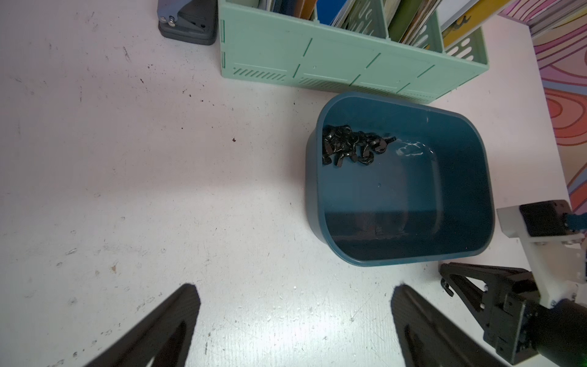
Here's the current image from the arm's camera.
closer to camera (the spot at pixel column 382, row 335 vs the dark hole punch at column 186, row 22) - The dark hole punch at column 186, row 22
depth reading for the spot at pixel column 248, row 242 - 8.8 inches
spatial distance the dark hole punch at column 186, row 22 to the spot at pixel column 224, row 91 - 2.8 inches
